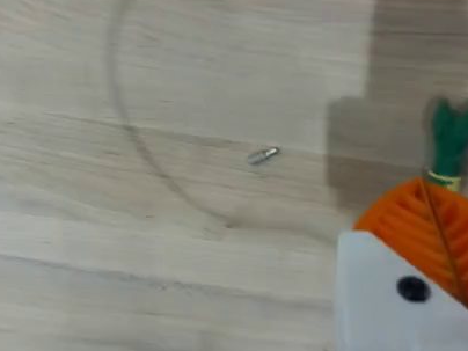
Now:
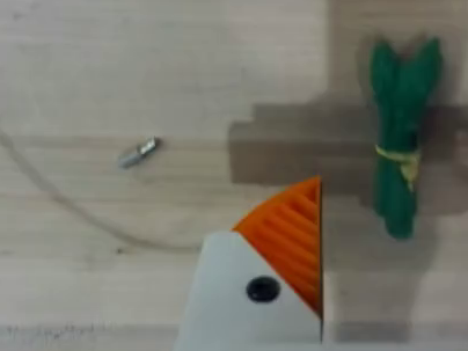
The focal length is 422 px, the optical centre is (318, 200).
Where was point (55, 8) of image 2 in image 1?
[235, 55]
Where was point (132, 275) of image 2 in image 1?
[234, 246]
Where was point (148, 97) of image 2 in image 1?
[279, 118]
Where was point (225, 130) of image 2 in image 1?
[320, 147]
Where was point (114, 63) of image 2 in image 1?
[262, 93]
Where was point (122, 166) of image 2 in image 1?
[250, 163]
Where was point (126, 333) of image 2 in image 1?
[217, 293]
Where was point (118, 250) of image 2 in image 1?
[228, 225]
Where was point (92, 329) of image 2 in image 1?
[193, 286]
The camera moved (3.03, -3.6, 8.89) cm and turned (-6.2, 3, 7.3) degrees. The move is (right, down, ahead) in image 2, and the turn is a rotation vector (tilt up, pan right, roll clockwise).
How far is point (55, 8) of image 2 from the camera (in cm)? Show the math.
Match in image 1: (235, 55)
Lens distortion: small
Without the rotation = (235, 55) rotated by (6.2, -3, -7.3) degrees = (186, 14)
Disparity in x = 186 - 55 = 131 px
Pixels from centre = 186 - 318 = -132 px
Depth = (focal length * move right - pixels from centre * move ahead) / disparity = (422 * 3.03 - (-132) * 8.89) / 131 = (1278.66 - (-1173.48)) / 131 = 2452.14 / 131 = 18.7 cm
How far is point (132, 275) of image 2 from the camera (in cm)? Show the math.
Match in image 1: (234, 246)
Lens distortion: small
Without the rotation = (234, 246) rotated by (6.2, -3, -7.3) degrees = (215, 212)
Disparity in x = 215 - 132 = 83 px
Pixels from centre = 215 - 318 = -103 px
Depth = (focal length * move right - pixels from centre * move ahead) / disparity = (422 * 3.03 - (-103) * 8.89) / 83 = (1278.66 - (-915.67)) / 83 = 2194.33 / 83 = 26.4 cm
